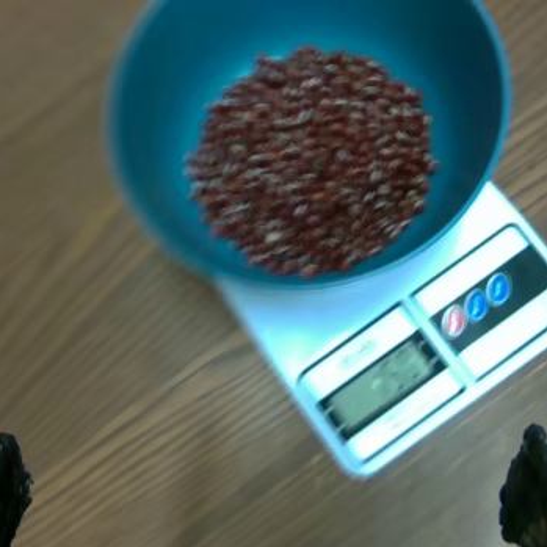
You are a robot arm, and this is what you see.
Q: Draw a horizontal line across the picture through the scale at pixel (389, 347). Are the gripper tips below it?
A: yes
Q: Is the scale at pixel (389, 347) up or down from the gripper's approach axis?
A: down
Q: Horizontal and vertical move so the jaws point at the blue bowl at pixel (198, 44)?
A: 1.5 inches left; 2.7 inches up
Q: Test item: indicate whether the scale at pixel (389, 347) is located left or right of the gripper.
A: right
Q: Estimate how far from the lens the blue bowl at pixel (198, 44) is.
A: about 10.2 inches
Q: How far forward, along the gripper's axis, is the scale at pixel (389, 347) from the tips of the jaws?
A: about 6.0 inches
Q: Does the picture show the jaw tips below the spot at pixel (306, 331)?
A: yes
